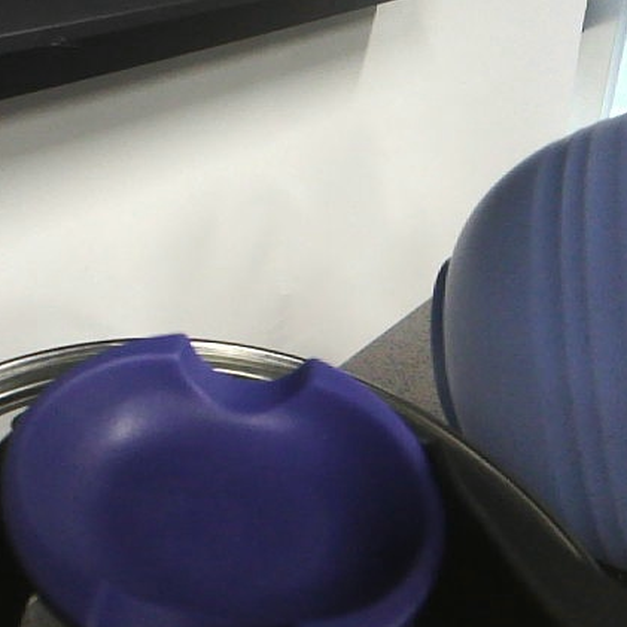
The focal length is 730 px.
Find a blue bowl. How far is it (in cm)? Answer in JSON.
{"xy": [566, 338], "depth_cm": 19.4}
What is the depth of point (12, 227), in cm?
34.4
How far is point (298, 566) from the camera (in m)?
0.089
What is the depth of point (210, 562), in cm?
8.8
